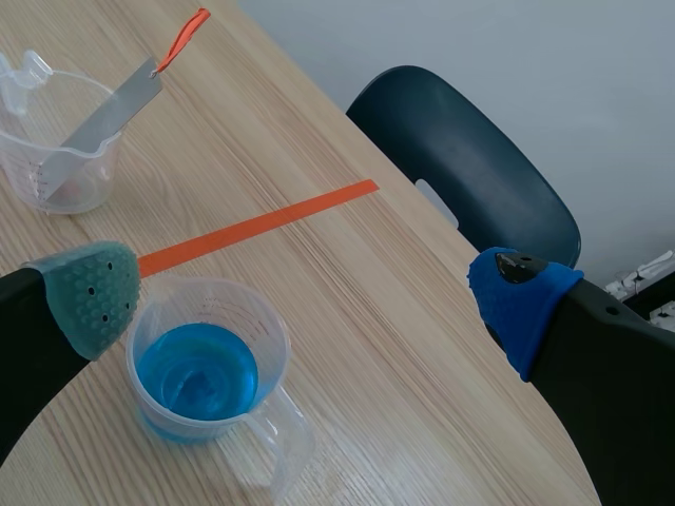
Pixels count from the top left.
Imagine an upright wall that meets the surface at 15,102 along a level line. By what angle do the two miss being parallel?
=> 14 degrees
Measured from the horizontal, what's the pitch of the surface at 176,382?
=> 22 degrees
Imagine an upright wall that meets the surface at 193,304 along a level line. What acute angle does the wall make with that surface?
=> 4 degrees
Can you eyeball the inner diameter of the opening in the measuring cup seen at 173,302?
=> 86 mm
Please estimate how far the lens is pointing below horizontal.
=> 46 degrees
